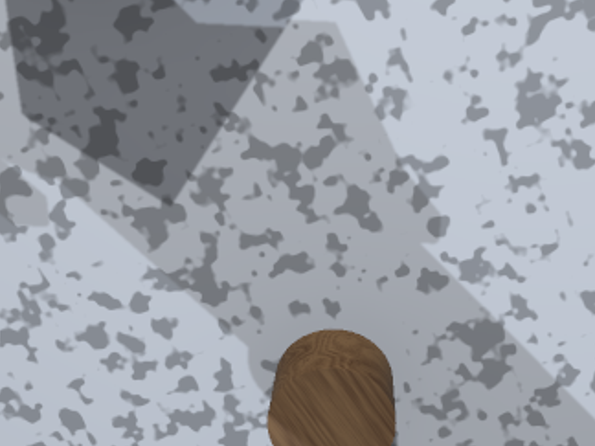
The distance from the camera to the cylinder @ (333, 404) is twenty-two centimetres.
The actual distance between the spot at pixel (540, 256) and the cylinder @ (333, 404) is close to seven centimetres.
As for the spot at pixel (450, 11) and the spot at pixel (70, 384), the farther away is the spot at pixel (70, 384).
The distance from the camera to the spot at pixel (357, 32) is twenty-one centimetres.
